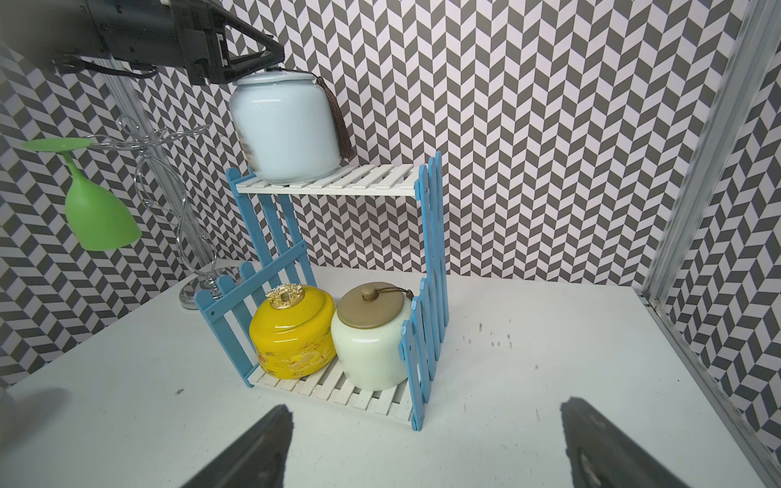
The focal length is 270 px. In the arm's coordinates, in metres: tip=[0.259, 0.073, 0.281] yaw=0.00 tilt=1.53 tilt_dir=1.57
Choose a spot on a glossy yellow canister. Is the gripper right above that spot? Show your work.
Glossy yellow canister: pixel (292, 334)
Going straight down, the gripper lands: below the picture
Gap right in the picture ≈ -0.183 m
Gap up in the picture ≈ 0.228 m
Picture right, in the arm's axes = (cos(yaw), sin(yaw)) = (cos(0.00), sin(0.00)) = (1.000, 0.000)
Picture up, in the arm's axes = (-sin(yaw), cos(yaw)) = (0.000, 1.000)
Move = gap right × picture right + gap up × picture up = -0.183 × (1.000, 0.000) + 0.228 × (0.000, 1.000) = (-0.183, 0.228) m
Target = tip + move = (0.259, 0.073) + (-0.183, 0.228) = (0.076, 0.301) m
Distance to move = √((-0.183)² + 0.228²) = 0.292 m
Lined up (within 0.02 m)? 0.292 ≥ 0.02, so no
